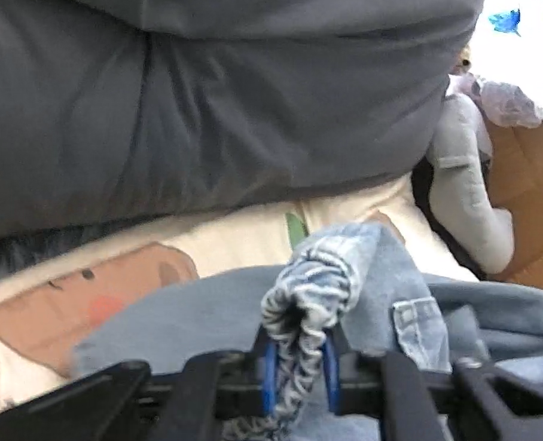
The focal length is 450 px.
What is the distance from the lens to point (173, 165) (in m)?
0.345

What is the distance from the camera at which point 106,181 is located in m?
0.310

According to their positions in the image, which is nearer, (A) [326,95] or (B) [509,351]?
(B) [509,351]

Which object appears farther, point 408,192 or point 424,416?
point 408,192

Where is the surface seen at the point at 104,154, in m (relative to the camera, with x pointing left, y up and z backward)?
(0.116, 0.046, -0.291)

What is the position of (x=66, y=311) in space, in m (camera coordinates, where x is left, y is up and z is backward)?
(0.157, -0.068, -0.309)

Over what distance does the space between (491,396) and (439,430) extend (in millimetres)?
17

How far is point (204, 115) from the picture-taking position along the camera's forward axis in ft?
1.101

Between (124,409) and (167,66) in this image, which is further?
(167,66)

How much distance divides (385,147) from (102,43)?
1.170 ft

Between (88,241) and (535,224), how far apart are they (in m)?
0.740

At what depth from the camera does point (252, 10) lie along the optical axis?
29.0 centimetres

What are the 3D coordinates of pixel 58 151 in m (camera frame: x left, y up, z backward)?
(0.136, 0.044, -0.259)

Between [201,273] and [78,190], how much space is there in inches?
5.98

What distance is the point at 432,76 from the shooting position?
49.3cm

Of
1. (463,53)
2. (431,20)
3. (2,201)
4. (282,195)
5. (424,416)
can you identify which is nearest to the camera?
(424,416)

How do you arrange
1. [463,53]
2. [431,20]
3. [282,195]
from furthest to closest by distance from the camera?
[463,53] → [282,195] → [431,20]

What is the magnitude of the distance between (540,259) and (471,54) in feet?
1.331

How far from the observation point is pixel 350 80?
15.98 inches

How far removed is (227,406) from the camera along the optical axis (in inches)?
3.73

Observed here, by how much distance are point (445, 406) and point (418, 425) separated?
0.026 meters

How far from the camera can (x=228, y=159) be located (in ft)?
1.252

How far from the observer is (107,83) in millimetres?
263
